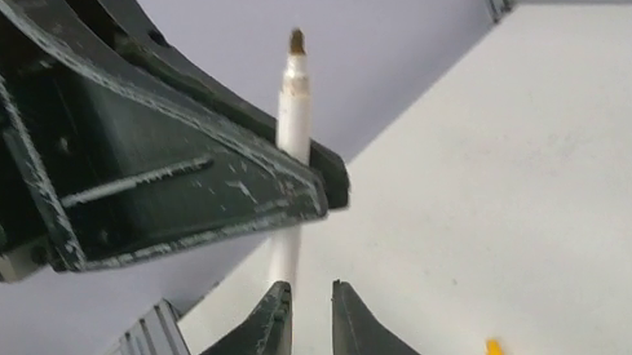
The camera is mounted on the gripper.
The white-barrelled pen near [294, 101] — how far ahead of the fingertips along the approach axis (cm)?
Answer:
Around 3.2 cm
How much lateral travel brings the tool tip in line with the white-barrelled pen near [294, 101] (cm)?
Answer:
Left 0.5 cm
